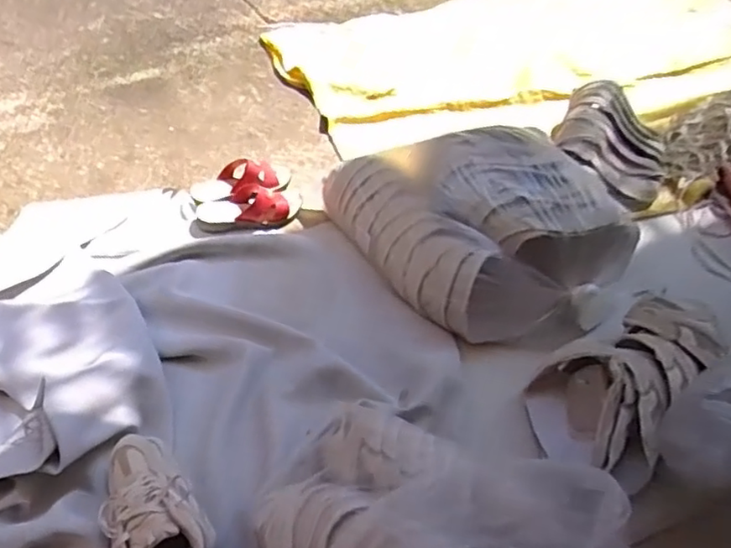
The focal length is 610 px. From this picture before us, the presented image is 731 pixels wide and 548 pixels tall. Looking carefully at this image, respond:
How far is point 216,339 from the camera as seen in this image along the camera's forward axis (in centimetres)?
107.1

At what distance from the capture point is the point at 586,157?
1.502m

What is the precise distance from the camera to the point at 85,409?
84.9 centimetres

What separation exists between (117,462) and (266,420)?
24.4 cm

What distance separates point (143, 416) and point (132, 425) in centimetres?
3.2

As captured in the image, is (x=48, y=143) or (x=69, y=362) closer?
(x=69, y=362)

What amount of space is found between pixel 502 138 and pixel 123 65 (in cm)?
117.1

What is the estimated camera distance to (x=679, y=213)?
1.545 m

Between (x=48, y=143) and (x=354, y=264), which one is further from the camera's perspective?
(x=48, y=143)

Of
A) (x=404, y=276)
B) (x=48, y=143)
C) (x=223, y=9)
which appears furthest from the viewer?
(x=223, y=9)

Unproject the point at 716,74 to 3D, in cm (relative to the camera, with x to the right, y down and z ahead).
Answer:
(98.0, -56.2, 201.1)

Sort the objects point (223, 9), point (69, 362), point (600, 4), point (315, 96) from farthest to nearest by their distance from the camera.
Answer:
point (600, 4) > point (223, 9) > point (315, 96) > point (69, 362)

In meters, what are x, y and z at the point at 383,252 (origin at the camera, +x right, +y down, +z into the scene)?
(0.029, -0.039, 1.199)

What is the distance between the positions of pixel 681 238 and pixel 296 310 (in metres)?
0.866

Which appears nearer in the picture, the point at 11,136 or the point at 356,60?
the point at 11,136

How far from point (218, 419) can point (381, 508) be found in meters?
0.377

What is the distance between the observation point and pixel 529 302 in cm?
118.7

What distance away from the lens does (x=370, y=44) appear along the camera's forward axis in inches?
78.43

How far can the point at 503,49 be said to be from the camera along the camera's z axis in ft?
6.845

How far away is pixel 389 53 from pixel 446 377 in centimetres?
124.6

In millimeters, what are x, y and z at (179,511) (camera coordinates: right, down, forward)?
(-245, 313, 761)

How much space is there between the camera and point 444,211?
1.140 meters

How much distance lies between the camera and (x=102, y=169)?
1417 millimetres
